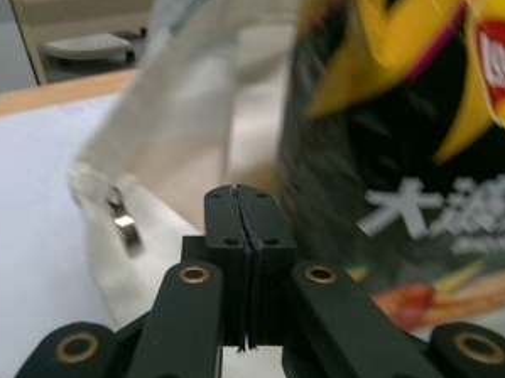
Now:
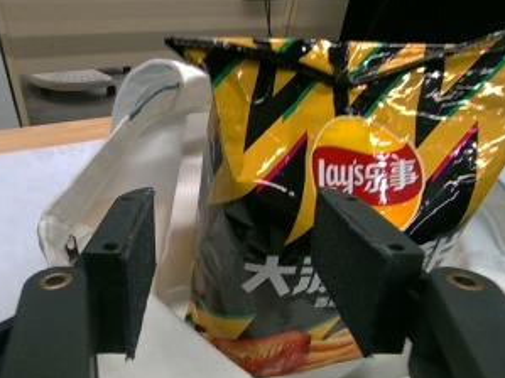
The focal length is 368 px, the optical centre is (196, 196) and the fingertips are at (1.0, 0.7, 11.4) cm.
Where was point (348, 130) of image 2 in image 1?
out of view
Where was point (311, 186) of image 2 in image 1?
[475, 73]
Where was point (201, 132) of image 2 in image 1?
[263, 50]
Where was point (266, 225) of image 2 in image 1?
[405, 134]
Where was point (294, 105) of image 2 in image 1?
out of view
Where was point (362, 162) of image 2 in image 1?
out of view
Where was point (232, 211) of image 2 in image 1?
[359, 118]
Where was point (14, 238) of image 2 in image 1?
[48, 197]
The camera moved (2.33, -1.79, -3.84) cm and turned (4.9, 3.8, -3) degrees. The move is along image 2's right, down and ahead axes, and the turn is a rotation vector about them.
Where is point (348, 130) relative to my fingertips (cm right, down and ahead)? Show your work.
Match in image 1: out of view, so can't triangulate
Depth by eye ≈ 15.8 cm
Right of the camera = (x − centre x) × depth ÷ focal length = (348 − 196) × 15.8 ÷ 368 = 6.5 cm
Down from the camera = (y − centre y) × depth ÷ focal length = (130 − 196) × 15.8 ÷ 368 = -2.8 cm
Offset = (right, down, depth) − fingertips = (6.5, -2.8, 15.8) − (1.0, 0.7, 11.4) = (5.5, -3.5, 4.4) cm
Would the fingertips close on that exact spot? no
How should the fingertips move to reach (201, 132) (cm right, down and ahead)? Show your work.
Match in image 1: (263, 50)
Lens distortion: small
Without the rotation = (263, 50) rotated by (-4.9, -3.8, 3) degrees = (243, 89)
Disparity in y = 89 − 132 = -43 px
Pixels from centre = 89 − 196 = -107 px
Depth = (focal length × move down − pixels from centre × move ahead) ÷ disparity = (368 × (-1.79) − (-107) × (-3.84)) ÷ (-43) = (-658.72 − 410.88) ÷ (-43) = -1069.6 ÷ (-43) = 24.9 cm
Right of the camera = (x − centre x) × depth ÷ focal length = (201 − 196) × 24.9 ÷ 368 = 0.3 cm
Down from the camera = (y − centre y) × depth ÷ focal length = (132 − 196) × 24.9 ÷ 368 = -4.3 cm
Offset = (right, down, depth) − fingertips = (0.3, -4.3, 24.9) − (1.0, 0.7, 11.4) = (-0.7, -5.0, 13.5) cm
Would the fingertips close on that exact spot? no
